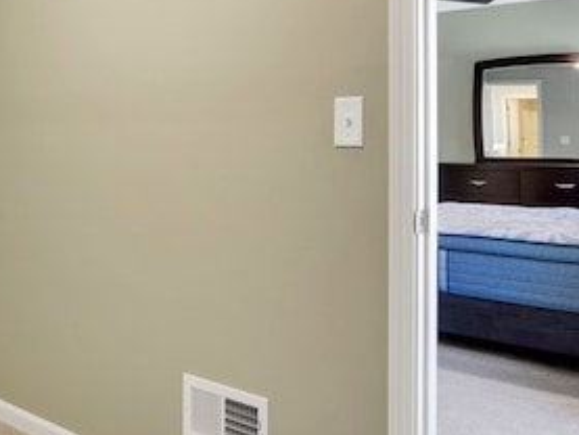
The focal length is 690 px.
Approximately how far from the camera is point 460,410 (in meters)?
3.31

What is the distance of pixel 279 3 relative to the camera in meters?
1.86

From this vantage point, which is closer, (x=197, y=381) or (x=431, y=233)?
(x=431, y=233)

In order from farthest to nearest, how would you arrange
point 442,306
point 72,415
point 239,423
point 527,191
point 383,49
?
point 527,191 → point 442,306 → point 72,415 → point 239,423 → point 383,49

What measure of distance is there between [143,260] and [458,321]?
8.00 feet

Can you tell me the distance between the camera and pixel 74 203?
7.81 feet

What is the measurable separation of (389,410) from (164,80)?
44.3 inches

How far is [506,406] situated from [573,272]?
2.76 ft

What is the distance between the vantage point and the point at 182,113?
2081mm

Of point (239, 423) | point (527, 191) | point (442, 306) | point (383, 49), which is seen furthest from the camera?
point (527, 191)

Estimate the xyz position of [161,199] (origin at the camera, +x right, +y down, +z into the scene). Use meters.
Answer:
(-0.40, -0.06, 2.15)

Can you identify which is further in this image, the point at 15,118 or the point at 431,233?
the point at 15,118

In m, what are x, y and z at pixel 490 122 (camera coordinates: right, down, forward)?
(1.77, -0.89, 6.72)

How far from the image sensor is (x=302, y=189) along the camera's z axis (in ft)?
6.17

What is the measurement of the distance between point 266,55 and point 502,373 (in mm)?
2563

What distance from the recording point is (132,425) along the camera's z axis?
2.29m

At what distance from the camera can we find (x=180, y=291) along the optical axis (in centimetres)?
214

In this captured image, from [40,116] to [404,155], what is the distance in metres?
1.42

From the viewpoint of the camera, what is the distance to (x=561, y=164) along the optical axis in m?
6.36

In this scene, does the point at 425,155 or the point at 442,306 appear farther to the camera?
the point at 442,306

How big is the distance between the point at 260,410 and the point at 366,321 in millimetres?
441

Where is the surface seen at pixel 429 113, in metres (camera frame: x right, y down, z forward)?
(0.32, -0.25, 1.72)

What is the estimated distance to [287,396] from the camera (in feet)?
6.44
